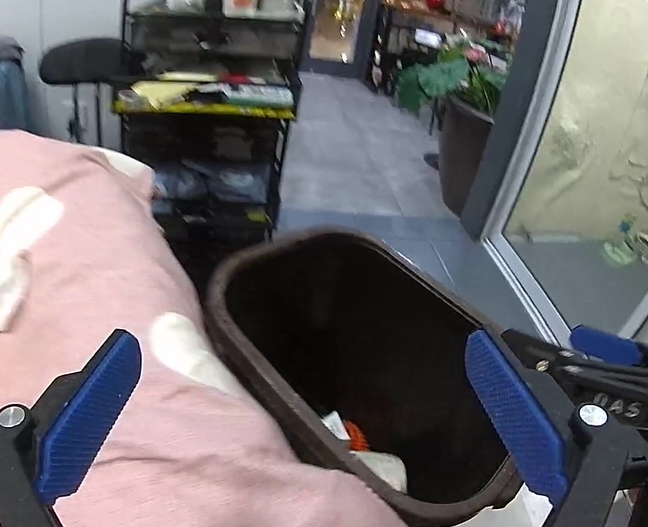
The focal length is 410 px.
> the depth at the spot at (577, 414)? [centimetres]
6.9 cm
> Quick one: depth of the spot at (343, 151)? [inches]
100.4 in
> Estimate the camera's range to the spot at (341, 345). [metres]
0.517 m
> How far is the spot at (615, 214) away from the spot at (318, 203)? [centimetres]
157.1 cm
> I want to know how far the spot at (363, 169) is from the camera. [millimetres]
2371 mm
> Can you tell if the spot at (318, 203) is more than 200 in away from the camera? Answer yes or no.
No
